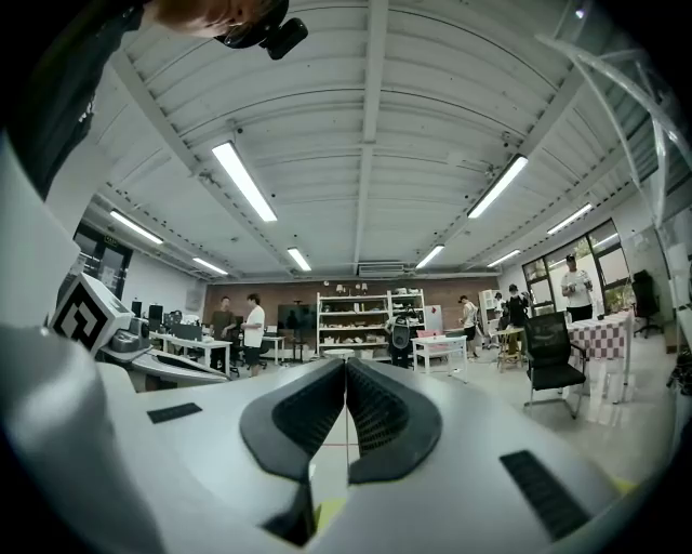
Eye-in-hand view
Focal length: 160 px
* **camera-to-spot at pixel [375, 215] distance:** 2.64 metres.
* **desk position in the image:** [207, 348]
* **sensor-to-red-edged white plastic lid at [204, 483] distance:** Not visible.
